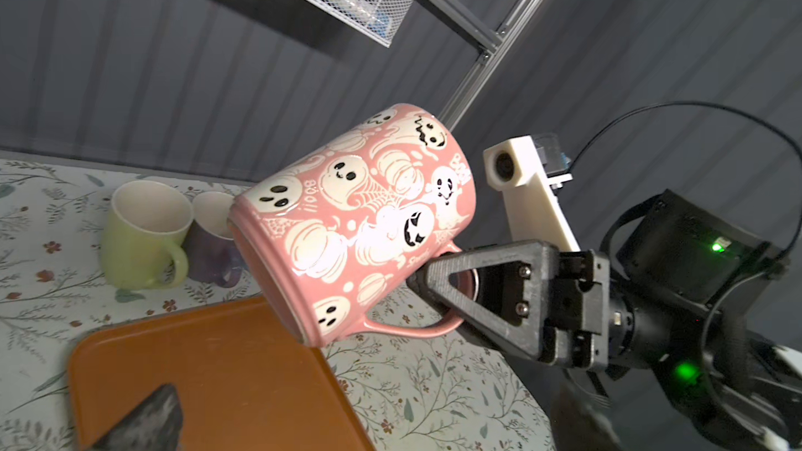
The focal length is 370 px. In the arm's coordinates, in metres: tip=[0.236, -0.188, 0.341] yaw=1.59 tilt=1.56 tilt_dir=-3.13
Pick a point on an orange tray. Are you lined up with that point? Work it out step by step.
Orange tray: pixel (236, 406)
Going straight down, the gripper lands: below the picture
Gap right in the picture ≈ 0.027 m
Gap up in the picture ≈ 0.202 m
Picture right, in the arm's axes = (cos(yaw), sin(yaw)) = (cos(1.59), sin(1.59)) = (-0.019, 1.000)
Picture up, in the arm's axes = (-sin(yaw), cos(yaw)) = (-1.000, -0.019)
Move = gap right * picture right + gap up * picture up = 0.027 * (-0.019, 1.000) + 0.202 * (-1.000, -0.019) = (-0.203, 0.023) m
Target = tip + move = (0.236, -0.188) + (-0.203, 0.023) = (0.033, -0.165) m
Distance to move = sqrt((-0.203)^2 + 0.023^2) = 0.204 m
Lined up (within 0.02 m)? 0.204 >= 0.02, so no
